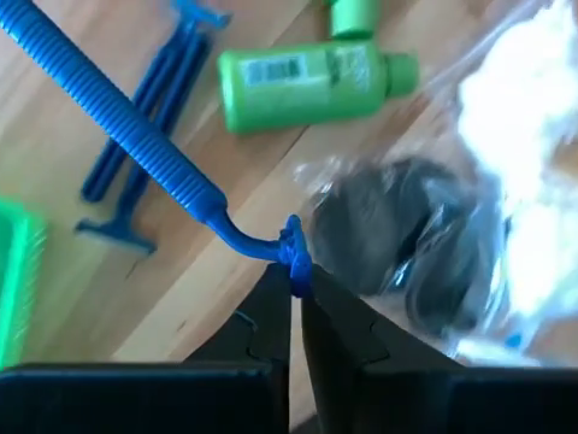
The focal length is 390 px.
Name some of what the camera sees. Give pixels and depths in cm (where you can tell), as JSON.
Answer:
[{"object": "ribbed handle", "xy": [86, 83], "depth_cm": 9.1}, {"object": "green bottle", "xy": [308, 83], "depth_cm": 18.5}, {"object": "clear bag", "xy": [411, 246]}, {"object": "blue razor", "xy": [110, 115], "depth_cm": 9.2}]

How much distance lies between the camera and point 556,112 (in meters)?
0.222

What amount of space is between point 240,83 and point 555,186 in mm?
179

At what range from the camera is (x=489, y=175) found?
228 millimetres

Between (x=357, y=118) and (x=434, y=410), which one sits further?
(x=357, y=118)

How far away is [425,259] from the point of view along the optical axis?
0.220 m

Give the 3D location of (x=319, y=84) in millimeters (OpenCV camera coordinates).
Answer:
(14, -62, 187)

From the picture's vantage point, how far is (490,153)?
0.228 metres

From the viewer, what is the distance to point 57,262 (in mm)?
192

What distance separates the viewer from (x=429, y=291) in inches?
8.67

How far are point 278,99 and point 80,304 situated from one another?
147 millimetres

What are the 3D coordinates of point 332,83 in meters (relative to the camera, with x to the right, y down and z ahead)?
(0.020, -0.063, 0.188)

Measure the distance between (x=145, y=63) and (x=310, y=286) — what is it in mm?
155

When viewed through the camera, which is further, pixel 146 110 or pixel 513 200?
pixel 513 200

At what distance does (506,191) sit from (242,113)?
148 millimetres

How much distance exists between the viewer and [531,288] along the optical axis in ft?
0.713

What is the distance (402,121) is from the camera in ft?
0.743
